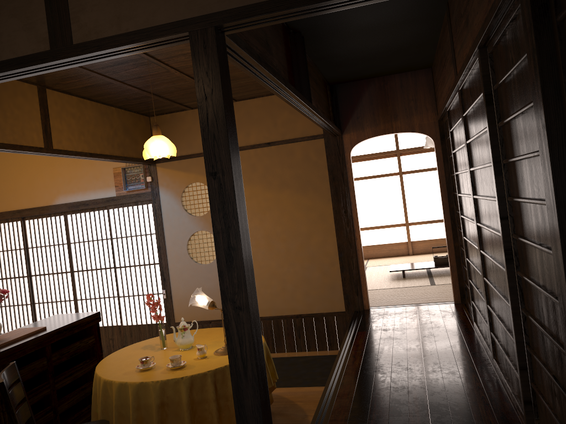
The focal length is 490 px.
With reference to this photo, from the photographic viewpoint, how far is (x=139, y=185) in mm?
6185

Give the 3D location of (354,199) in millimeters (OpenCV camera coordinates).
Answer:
(813, 20, 5562)

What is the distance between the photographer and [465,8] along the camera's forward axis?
110 inches

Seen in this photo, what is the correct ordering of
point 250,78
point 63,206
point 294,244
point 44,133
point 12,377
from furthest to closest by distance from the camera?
point 63,206
point 294,244
point 250,78
point 44,133
point 12,377

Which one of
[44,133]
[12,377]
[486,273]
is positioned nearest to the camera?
[12,377]

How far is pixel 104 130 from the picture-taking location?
5165mm

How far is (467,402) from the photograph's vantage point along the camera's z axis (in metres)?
2.94

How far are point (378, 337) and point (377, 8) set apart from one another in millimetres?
2806

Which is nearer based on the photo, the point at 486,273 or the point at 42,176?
the point at 486,273

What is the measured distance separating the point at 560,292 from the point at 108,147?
181 inches

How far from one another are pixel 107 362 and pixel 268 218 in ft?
8.36

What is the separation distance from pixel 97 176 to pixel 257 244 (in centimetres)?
232

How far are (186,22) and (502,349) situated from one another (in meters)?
2.65

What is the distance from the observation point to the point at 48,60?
6.45ft

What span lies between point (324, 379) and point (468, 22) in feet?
11.4

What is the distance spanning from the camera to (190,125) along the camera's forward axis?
6.02 metres

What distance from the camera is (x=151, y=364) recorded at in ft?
11.8

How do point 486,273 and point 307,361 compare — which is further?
point 307,361

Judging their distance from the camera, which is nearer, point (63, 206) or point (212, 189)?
point (212, 189)

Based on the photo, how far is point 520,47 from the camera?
1.99 m

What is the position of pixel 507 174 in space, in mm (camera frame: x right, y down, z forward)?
(1157, -119, 2524)

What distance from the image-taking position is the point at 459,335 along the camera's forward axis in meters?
4.23

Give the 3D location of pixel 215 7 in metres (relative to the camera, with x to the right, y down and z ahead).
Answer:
(-0.25, -0.70, 1.80)
